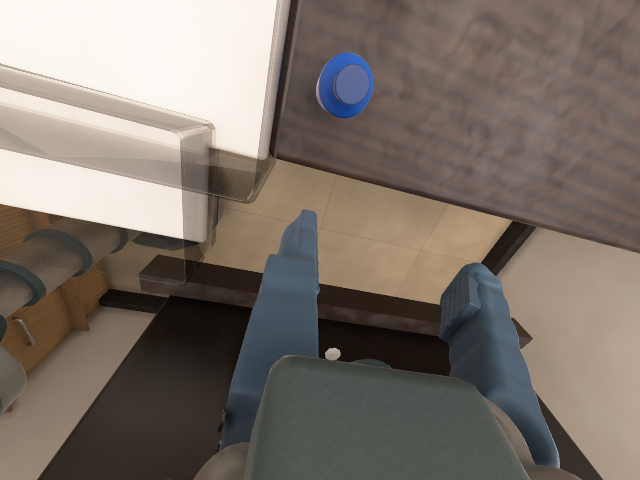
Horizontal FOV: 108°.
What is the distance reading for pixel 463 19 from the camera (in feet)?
0.788

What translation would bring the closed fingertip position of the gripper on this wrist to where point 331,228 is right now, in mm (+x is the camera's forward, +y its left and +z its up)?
(1096, -67, 58)

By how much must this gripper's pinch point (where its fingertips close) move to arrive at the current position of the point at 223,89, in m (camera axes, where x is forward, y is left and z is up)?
(0.095, 0.097, 0.155)

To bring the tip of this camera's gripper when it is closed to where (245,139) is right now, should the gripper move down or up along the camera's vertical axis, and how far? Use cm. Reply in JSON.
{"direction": "up", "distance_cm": 11.3}

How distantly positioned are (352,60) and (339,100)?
32mm

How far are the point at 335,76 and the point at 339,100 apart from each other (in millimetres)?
15

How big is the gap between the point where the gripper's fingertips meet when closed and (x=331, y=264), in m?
1.230

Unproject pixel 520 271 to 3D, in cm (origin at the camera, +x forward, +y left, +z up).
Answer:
(121.6, -104.8, -16.5)

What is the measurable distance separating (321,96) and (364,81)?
0.042 m

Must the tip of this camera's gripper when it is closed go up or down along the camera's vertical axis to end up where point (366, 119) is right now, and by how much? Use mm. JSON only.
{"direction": "up", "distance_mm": 144}

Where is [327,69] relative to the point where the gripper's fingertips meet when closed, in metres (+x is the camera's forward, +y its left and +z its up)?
(0.024, -0.011, 0.124)

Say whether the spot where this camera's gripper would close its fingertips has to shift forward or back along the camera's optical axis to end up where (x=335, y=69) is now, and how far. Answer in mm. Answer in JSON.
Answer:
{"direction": "forward", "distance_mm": 21}

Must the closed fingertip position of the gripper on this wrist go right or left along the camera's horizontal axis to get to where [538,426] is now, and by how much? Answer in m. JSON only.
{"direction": "right", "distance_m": 0.066}

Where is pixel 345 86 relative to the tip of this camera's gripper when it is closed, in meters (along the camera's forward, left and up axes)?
(0.007, -0.022, 0.100)

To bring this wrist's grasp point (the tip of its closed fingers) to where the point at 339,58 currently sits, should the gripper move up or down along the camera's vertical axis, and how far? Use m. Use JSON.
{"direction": "up", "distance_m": 0.130}

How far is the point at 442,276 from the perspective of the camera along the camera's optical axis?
1.449 m

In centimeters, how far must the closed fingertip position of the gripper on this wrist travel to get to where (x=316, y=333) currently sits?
9.0

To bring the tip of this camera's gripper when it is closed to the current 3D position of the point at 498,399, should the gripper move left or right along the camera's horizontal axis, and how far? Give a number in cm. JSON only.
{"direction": "right", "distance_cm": 6.0}

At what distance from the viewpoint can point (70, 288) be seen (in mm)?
1068

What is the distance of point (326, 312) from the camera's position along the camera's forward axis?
1.544 ft
